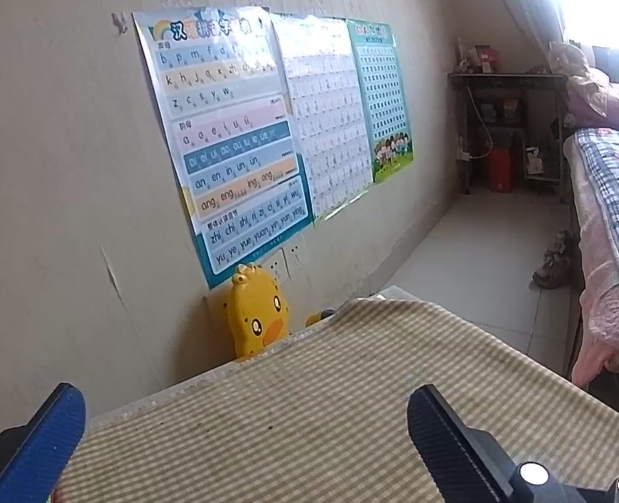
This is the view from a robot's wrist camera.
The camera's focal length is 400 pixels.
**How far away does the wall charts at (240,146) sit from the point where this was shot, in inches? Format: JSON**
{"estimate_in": 33.3}

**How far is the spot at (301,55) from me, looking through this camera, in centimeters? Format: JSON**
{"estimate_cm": 98.7}

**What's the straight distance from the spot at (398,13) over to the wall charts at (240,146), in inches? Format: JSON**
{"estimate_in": 46.6}

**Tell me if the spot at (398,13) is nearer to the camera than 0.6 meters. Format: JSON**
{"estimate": false}

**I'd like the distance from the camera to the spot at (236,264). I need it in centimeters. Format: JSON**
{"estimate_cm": 87.7}

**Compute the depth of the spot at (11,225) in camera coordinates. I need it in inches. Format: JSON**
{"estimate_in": 18.6}

